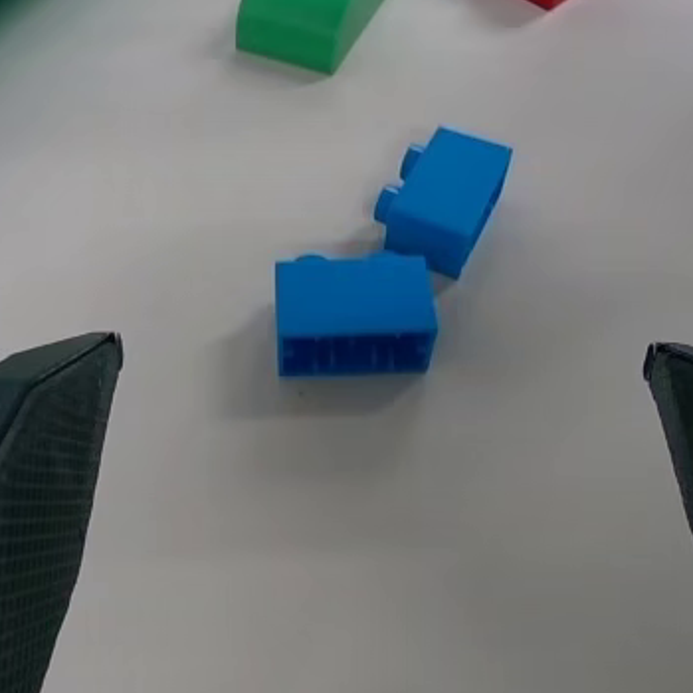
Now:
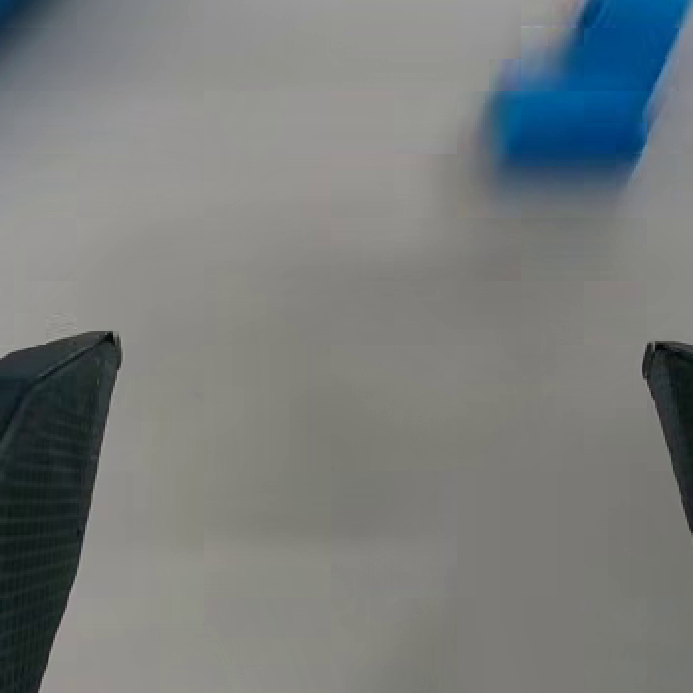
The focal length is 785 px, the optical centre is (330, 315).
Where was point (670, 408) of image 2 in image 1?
on the gripper
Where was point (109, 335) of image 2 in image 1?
on the gripper
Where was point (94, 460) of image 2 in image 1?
on the gripper
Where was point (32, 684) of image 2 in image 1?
on the gripper
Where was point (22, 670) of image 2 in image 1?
on the gripper
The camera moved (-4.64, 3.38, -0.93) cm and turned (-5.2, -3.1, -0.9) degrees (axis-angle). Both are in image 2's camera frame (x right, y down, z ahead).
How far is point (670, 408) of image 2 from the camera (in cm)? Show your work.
In image 1: it moves with the camera, so can't triangulate
Depth ≈ 9.6 cm
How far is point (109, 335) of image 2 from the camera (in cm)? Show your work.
In image 1: it moves with the camera, so can't triangulate
Depth ≈ 10.1 cm
